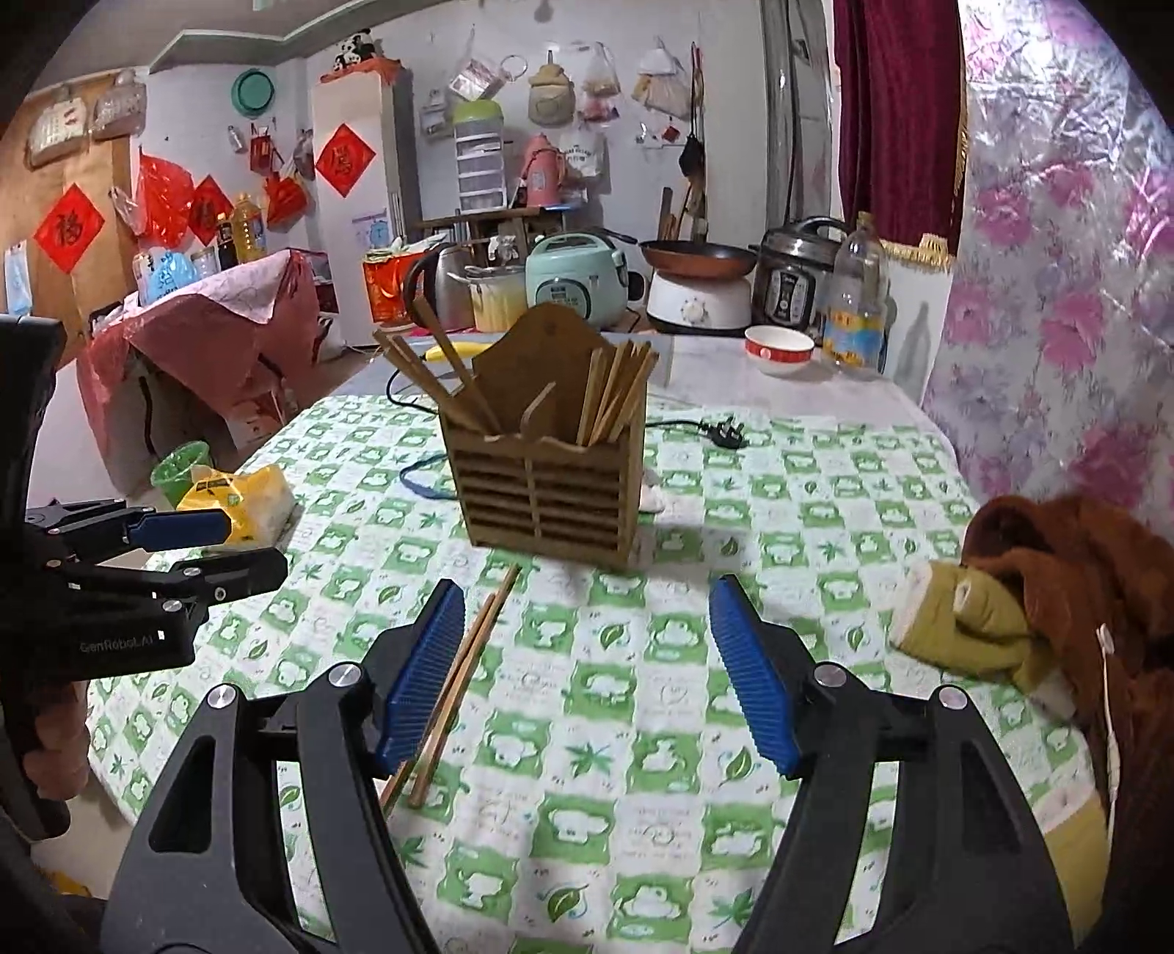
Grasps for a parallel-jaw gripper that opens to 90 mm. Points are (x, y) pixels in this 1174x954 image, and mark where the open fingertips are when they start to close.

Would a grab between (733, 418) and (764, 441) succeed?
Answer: No

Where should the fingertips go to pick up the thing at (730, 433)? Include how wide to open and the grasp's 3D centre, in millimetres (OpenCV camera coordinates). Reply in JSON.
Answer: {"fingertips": [[685, 428], [754, 441]], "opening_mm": 81, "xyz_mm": [151, -40, 505]}

